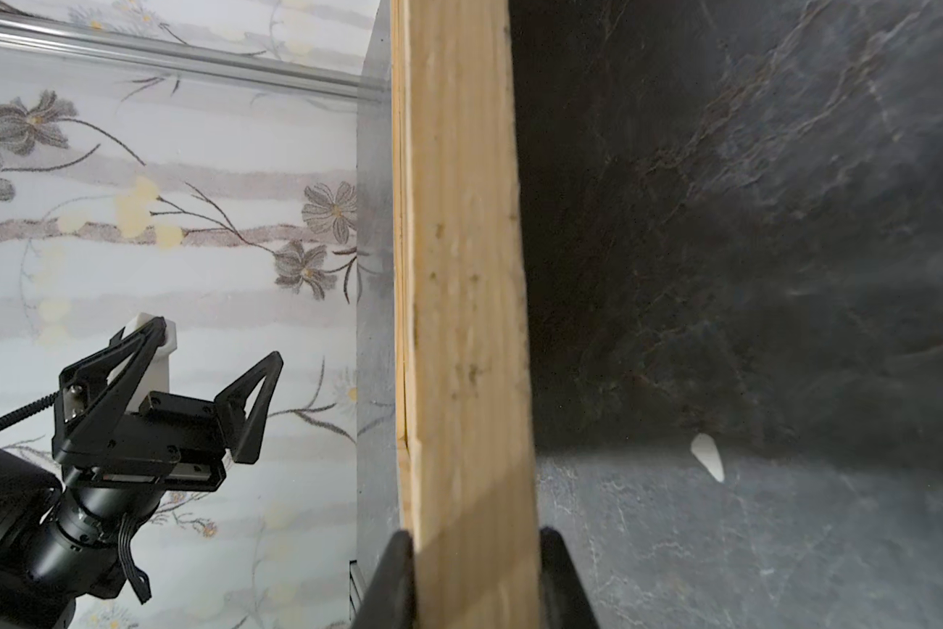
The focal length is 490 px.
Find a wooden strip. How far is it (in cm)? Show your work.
Position in the image: (463, 346)
Edge pixels: (400, 303), (524, 296)
Apparent size = √((524 − 400)² + (303 − 296)²) = 124 px
Real size ≈ 2.1 cm
Depth = focal length × real size ÷ apparent size = 490 × 2.1 ÷ 124 = 8.3 cm
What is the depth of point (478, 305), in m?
0.082
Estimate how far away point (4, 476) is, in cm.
33.8
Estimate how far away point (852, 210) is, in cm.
10.3
